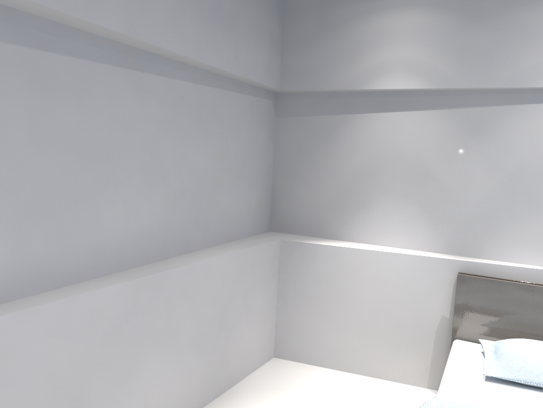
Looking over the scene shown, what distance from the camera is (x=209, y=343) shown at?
9.17ft

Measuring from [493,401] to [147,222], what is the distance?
1.90 metres

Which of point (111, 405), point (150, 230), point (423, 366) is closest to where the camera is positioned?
point (111, 405)

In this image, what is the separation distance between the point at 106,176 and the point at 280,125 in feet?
5.86

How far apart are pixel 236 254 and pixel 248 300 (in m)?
0.38

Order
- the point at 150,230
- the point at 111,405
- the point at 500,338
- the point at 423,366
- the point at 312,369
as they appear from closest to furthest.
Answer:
the point at 111,405, the point at 150,230, the point at 500,338, the point at 423,366, the point at 312,369

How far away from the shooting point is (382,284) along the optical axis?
127 inches

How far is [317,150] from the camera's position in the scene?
357 cm

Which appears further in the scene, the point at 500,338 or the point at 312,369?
the point at 312,369

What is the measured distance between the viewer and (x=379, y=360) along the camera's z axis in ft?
10.7

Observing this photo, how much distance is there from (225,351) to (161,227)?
3.07ft

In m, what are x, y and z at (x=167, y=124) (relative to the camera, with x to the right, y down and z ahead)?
(-0.56, -0.43, 2.55)

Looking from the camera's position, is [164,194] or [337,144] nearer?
[164,194]

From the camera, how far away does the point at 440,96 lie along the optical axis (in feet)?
10.3

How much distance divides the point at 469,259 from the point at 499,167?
0.62 m

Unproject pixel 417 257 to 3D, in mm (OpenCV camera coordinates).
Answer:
(969, 358, 3129)

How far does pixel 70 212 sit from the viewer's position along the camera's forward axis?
2033 mm

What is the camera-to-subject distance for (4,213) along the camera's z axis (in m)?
1.76

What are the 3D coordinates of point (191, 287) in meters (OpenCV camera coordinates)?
(-0.44, 0.46, 2.60)

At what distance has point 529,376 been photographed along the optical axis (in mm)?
2323

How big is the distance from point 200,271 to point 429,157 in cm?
173

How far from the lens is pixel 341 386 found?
3.15 metres

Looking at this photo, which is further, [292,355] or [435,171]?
[292,355]
